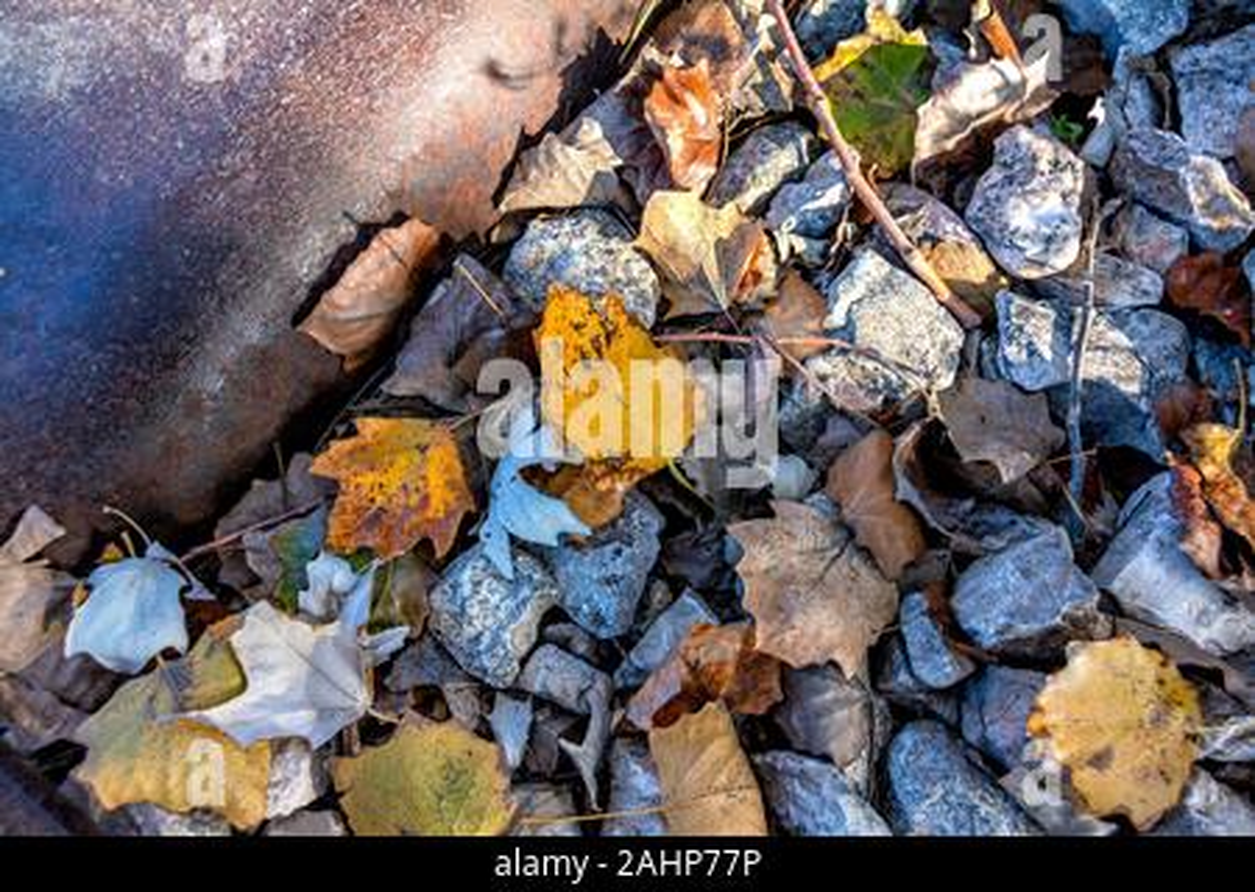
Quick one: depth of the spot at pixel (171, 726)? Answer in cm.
About 51.8 cm.
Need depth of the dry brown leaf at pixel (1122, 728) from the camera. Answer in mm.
About 504 mm.
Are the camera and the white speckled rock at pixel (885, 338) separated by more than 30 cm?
Yes.
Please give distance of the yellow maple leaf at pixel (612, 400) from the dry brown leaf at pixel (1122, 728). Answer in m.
About 0.164 m.
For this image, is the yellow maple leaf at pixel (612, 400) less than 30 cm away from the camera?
No.
